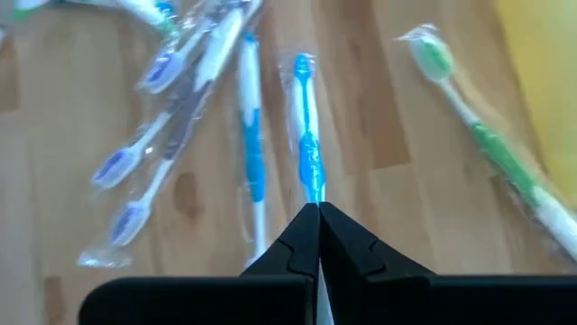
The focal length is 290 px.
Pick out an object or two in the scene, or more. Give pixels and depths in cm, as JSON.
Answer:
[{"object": "blue toothbrush", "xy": [305, 126], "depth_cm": 19.0}]

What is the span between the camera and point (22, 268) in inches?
7.91

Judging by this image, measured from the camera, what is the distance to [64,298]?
0.195 meters

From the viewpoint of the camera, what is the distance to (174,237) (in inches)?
7.61

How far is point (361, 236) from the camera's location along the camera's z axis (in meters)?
0.074

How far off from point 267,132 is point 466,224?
0.453ft

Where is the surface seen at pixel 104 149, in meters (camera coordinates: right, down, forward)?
(-0.135, -0.009, 0.206)

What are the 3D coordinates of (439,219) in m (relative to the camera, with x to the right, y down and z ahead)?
(0.090, 0.036, 0.179)

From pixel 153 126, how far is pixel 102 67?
6.5 centimetres

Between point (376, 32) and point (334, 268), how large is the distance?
17.4 centimetres

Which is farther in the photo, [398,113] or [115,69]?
[115,69]

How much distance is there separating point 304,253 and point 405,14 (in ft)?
0.634

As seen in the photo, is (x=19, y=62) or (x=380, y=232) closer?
(x=380, y=232)

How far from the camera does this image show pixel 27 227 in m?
0.204

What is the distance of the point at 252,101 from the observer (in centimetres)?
19.7

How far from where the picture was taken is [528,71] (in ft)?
0.600

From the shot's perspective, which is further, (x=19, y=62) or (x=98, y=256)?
(x=19, y=62)

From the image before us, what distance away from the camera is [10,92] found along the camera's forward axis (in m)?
0.218
